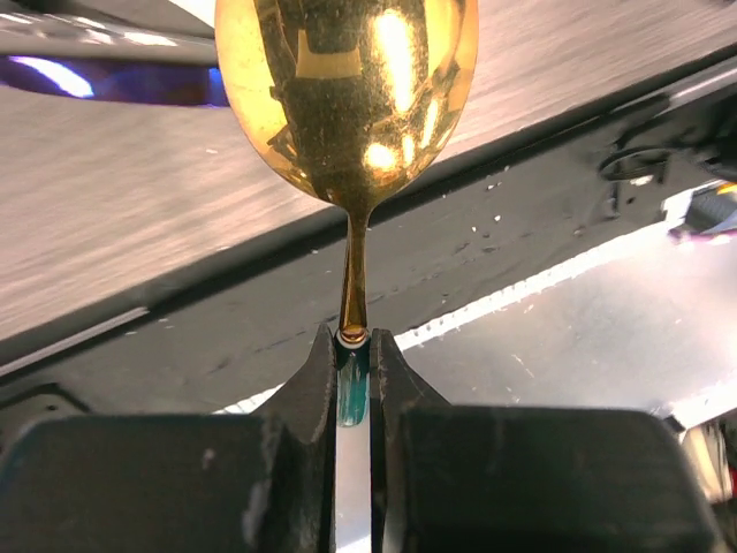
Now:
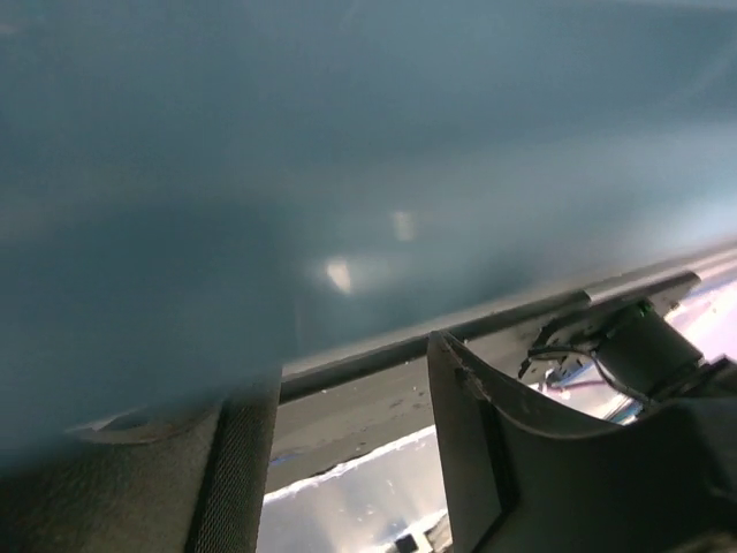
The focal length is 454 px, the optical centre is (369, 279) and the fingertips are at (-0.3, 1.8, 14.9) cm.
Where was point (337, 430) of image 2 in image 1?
[407, 276]
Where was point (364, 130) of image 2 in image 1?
out of view
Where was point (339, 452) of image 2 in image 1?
[425, 303]
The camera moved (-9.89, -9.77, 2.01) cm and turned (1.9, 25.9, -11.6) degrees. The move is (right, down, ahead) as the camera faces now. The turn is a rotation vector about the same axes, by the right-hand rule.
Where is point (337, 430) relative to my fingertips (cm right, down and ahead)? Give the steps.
In image 1: (407, 276)
Lens distortion: small
Corrected for the turn = (407, 276) rotated by (-1.9, -25.9, 11.6) degrees = (193, 278)
Parallax in y = 278 − 430 = -152 px
Pixels from centre = 278 − 279 = -1 px
Depth = (focal length × move down − pixels from centre × move ahead) ÷ parallax = (454 × (-9.77) − (-1) × 2.01) ÷ (-152) = (-4435.58 − (-2.01)) ÷ (-152) = -4433.57 ÷ (-152) = 29.2 cm
Right of the camera = (x − centre x) × depth ÷ focal length = (337 − 369) × 29.2 ÷ 454 = -2.1 cm
Down from the camera = (y − centre y) × depth ÷ focal length = (430 − 279) × 29.2 ÷ 454 = 9.7 cm
Offset = (right, down, depth) − fingertips = (-2.1, 9.7, 29.2) − (-0.3, 1.8, 14.9) = (-1.8, 7.9, 14.3) cm
Between the fingers? no
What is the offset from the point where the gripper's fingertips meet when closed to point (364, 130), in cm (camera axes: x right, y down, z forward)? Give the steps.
In image 1: out of view, so can't triangulate
Estimated depth ≈ 14.0 cm
Right of the camera = (x − centre x) × depth ÷ focal length = (364 − 369) × 14.0 ÷ 454 = -0.2 cm
Down from the camera = (y − centre y) × depth ÷ focal length = (130 − 279) × 14.0 ÷ 454 = -4.6 cm
Offset = (right, down, depth) − fingertips = (-0.2, -4.6, 14.0) − (-0.3, 1.8, 14.9) = (0.1, -6.4, -0.9) cm
Between the fingers? no
